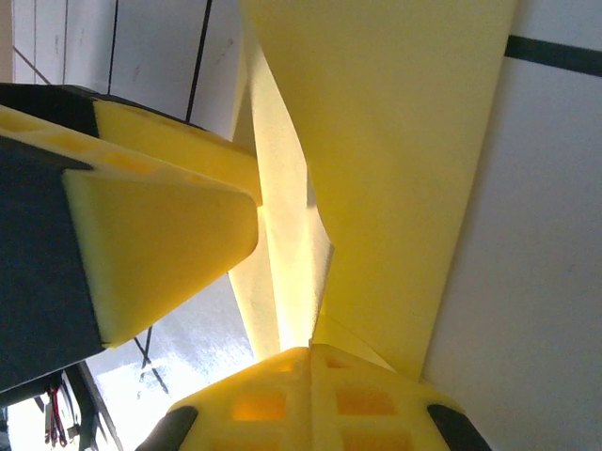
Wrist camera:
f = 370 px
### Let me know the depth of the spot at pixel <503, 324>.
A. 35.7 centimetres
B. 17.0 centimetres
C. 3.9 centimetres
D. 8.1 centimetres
D

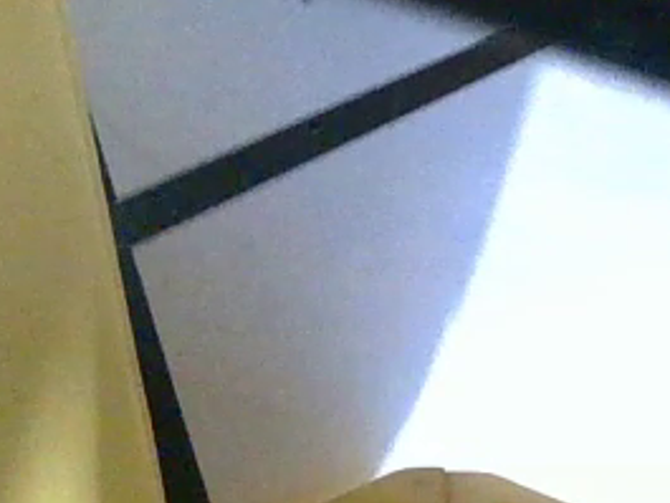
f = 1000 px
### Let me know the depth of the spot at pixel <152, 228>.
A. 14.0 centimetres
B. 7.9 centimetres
B

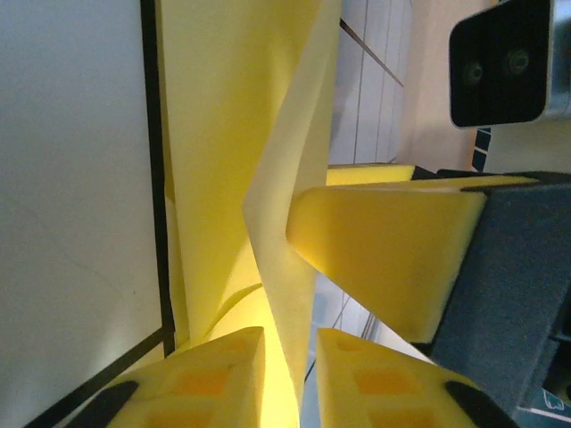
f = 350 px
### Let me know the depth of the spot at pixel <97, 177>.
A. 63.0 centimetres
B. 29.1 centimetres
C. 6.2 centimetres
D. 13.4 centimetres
C

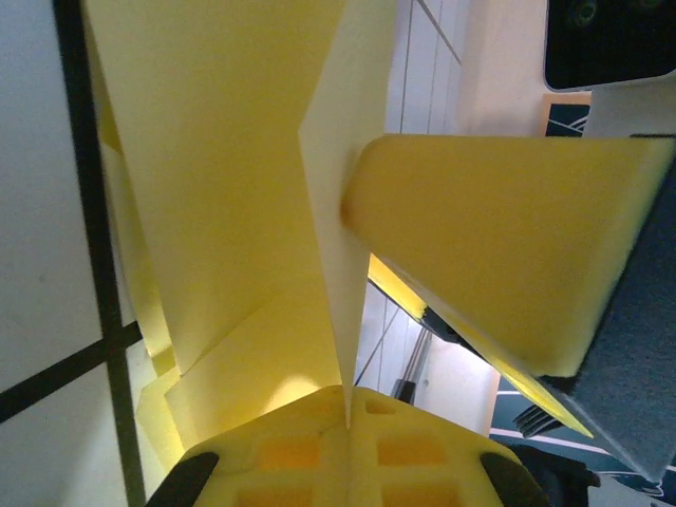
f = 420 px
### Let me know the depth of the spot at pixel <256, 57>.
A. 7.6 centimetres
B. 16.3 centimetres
A

